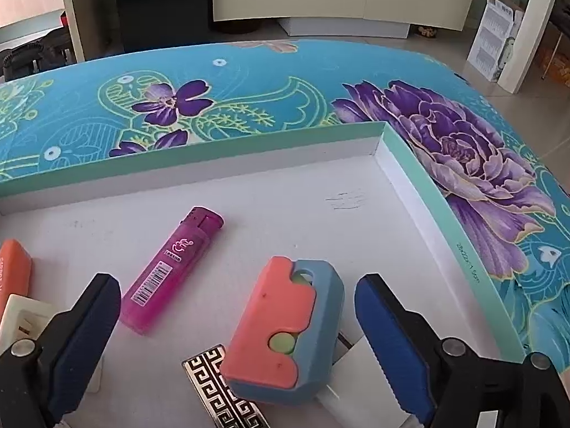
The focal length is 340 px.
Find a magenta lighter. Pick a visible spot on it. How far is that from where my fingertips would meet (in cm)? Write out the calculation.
Where the fingertips would meet: at (238, 280), depth ≈ 12.9 cm
Magenta lighter: at (182, 250), depth ≈ 17.9 cm
Forward = object depth - fingertip depth = 17.9 - 12.9 = 5.0 cm
Right of the fingertips ≈ -2.9 cm
Down from the fingertips ≈ -0.3 cm
Total distance = sqrt(forward^2 + right^2 + down^2) = sqrt(5.0^2 + (-2.9)^2 + (-0.3)^2) = 5.8 cm
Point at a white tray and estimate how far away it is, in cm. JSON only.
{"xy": [340, 202], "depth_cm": 21.2}
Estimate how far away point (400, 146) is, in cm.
21.0
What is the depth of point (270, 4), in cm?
114.8
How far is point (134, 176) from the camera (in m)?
0.210
